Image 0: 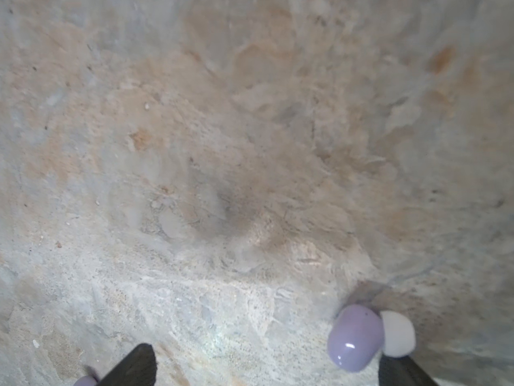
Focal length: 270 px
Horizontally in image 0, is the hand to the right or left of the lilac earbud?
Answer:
left
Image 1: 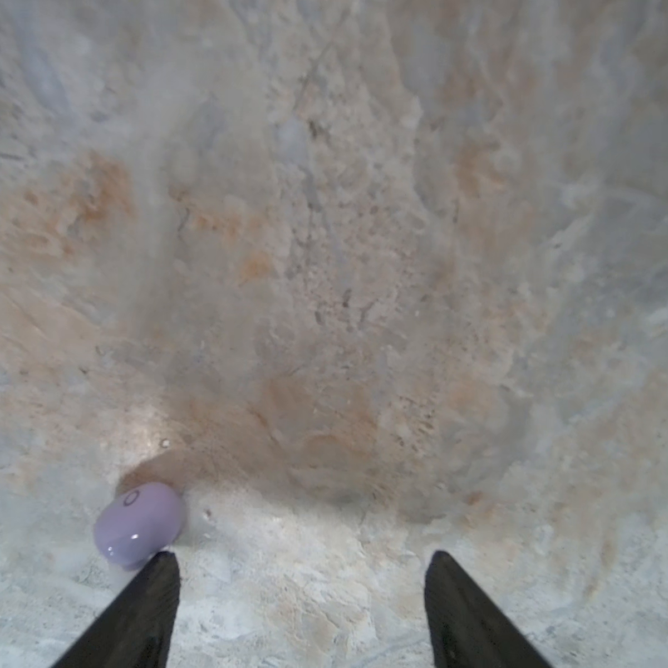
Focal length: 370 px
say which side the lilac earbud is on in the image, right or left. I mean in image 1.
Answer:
left
